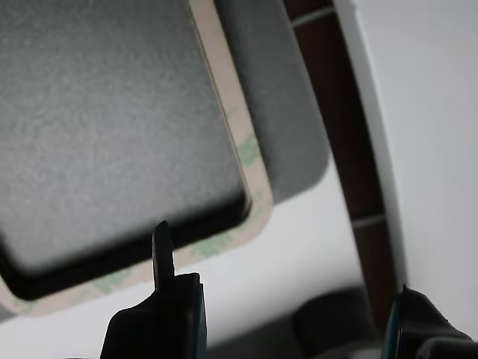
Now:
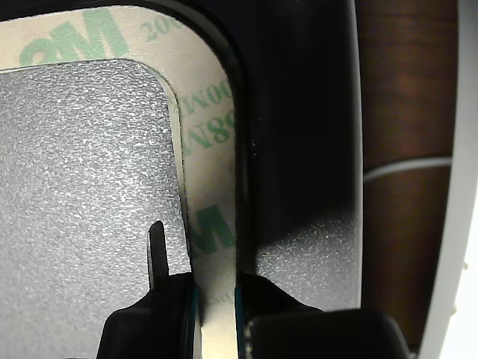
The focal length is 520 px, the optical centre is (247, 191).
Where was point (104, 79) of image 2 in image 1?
out of view
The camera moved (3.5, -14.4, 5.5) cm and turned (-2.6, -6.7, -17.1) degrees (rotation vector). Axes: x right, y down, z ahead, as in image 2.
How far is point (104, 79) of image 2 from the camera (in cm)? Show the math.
Same point in image 1: out of view, so can't triangulate
Depth by eye ≈ 11.3 cm
